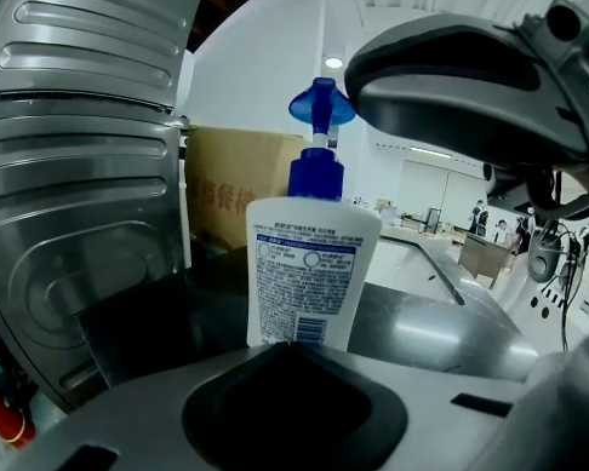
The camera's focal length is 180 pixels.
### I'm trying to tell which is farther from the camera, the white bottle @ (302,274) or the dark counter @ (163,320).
the dark counter

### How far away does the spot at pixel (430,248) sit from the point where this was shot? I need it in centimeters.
55.1 cm

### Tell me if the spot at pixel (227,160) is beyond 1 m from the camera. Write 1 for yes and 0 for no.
0

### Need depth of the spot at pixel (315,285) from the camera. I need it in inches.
3.7 in

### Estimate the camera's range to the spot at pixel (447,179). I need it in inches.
179.7 in

